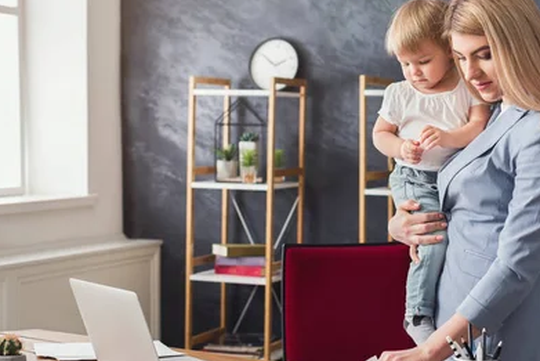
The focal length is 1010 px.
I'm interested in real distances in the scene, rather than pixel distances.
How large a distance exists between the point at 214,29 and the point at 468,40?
10.3ft

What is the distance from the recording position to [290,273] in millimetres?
2945

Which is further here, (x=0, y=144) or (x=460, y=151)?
(x=0, y=144)

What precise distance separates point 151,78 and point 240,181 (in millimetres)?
876

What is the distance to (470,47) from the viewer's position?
2.17m

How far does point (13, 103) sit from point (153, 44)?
780 millimetres

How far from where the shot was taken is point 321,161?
4.95 m

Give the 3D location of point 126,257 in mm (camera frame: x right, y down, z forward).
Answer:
(-734, 396, 5225)

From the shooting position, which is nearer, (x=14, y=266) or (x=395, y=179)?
(x=395, y=179)

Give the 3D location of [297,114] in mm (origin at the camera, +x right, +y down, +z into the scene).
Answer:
(137, -328, 5002)

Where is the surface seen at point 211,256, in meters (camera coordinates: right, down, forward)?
(-0.29, 0.38, 5.12)

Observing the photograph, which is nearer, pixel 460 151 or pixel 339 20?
pixel 460 151

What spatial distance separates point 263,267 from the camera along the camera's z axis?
485cm

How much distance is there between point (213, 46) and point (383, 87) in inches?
38.5

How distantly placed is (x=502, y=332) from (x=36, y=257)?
2.92 m

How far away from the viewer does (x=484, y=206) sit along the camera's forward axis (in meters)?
2.25

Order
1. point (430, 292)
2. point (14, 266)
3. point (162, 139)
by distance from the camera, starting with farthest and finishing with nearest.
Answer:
1. point (162, 139)
2. point (14, 266)
3. point (430, 292)

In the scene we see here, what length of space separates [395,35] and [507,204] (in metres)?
0.68

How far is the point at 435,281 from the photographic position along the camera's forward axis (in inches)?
97.7

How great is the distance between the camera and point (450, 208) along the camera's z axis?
93.8 inches

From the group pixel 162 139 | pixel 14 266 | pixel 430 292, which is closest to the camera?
pixel 430 292

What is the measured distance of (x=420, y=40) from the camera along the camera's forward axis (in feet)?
8.80

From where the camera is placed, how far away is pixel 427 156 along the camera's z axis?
2764 millimetres
